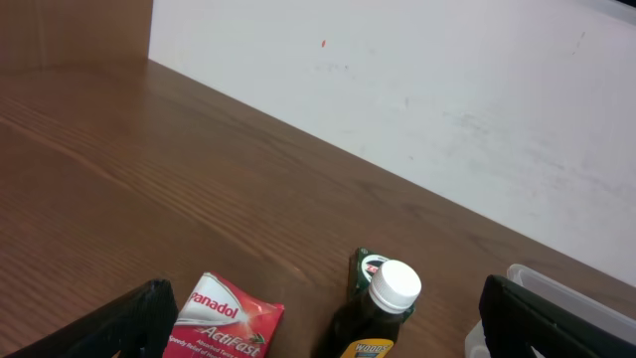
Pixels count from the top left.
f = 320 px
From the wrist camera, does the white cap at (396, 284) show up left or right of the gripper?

right

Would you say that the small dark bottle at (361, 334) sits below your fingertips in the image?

yes

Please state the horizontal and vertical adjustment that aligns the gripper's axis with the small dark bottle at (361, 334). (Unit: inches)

1.1 inches to the right; 4.6 inches down

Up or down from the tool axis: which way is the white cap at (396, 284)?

down

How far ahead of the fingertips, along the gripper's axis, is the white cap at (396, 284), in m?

0.083 metres

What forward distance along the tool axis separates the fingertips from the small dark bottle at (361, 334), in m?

0.078 metres

